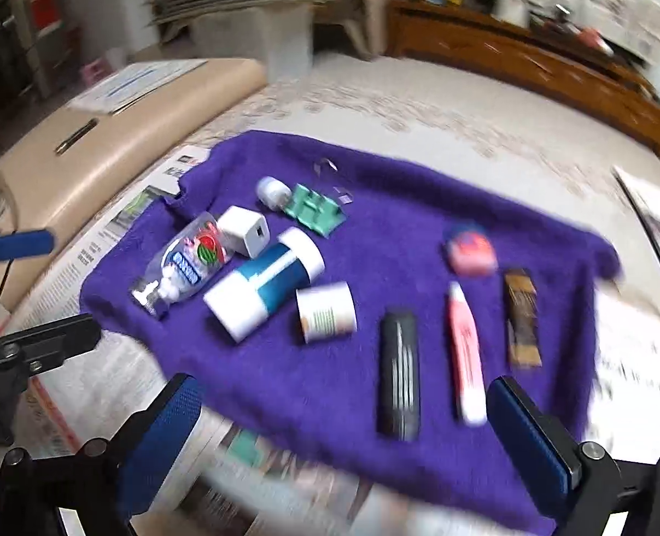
The 3D distance between point (x=192, y=520) and point (x=426, y=288) comes to 21.3 cm.
The z-distance from the camera to point (x=335, y=62) is 170.1 cm.
The range from the camera to point (x=209, y=163) is 28.6 cm.
Point (x=192, y=520) has a depth from the camera of 14.1 cm.
The picture puts point (x=109, y=425) at a depth of 17.6 cm.
Point (x=426, y=288) has a depth from the camera of 22.4 cm.
